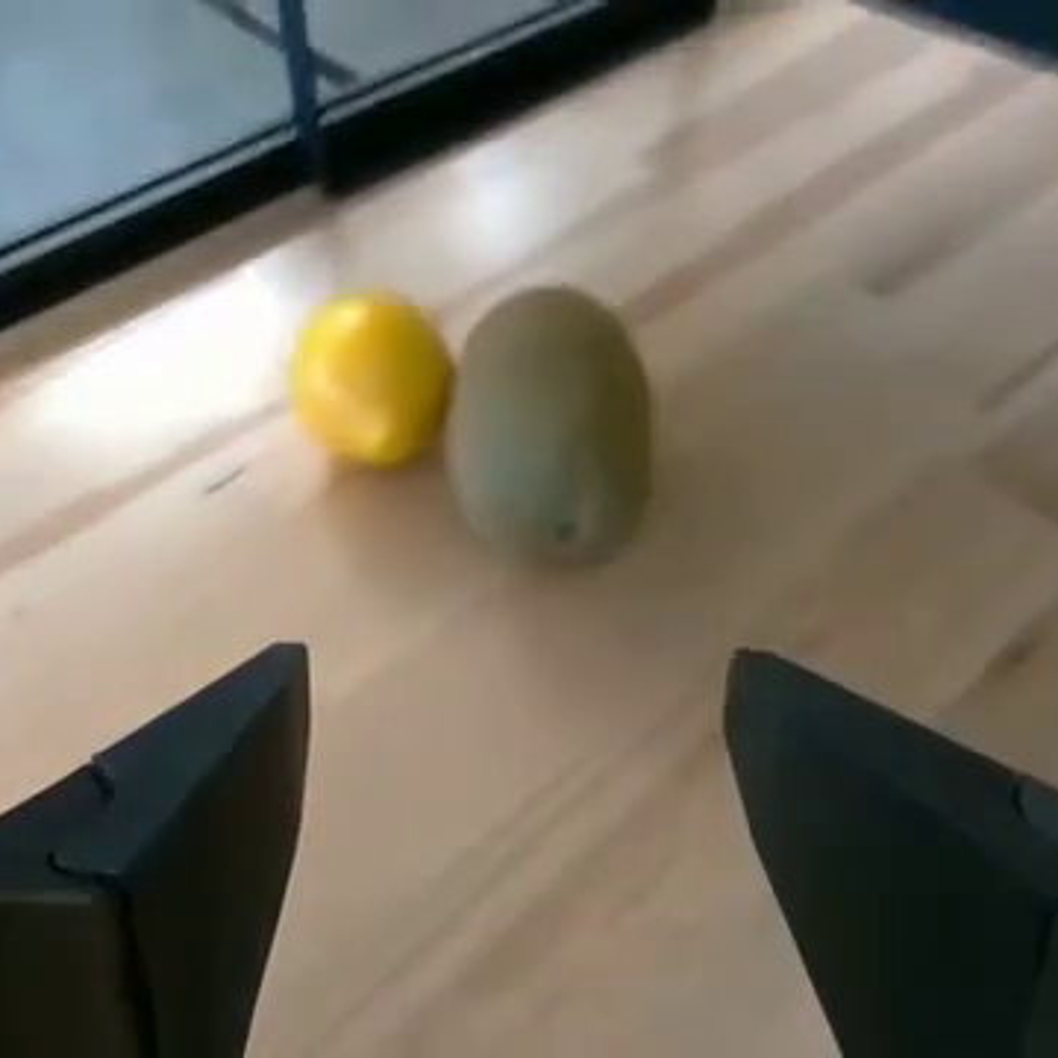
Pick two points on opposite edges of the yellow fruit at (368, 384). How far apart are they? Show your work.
Actual size ≈ 4.4 cm
Edge pixels: (368, 292), (368, 465)
Size in pixels = 465 - 292 = 173 px
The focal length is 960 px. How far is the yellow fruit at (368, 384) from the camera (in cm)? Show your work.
Distance = focal length · actual size / size in pixels = 960 · 4.4 / 173 = 24.4 cm
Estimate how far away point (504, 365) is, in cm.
22.2
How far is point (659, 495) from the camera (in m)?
0.255
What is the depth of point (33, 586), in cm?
24.4
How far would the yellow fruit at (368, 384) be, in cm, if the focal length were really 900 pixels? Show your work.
Distance = focal length · actual size / size in pixels = 900 · 4.4 / 173 = 22.9 cm
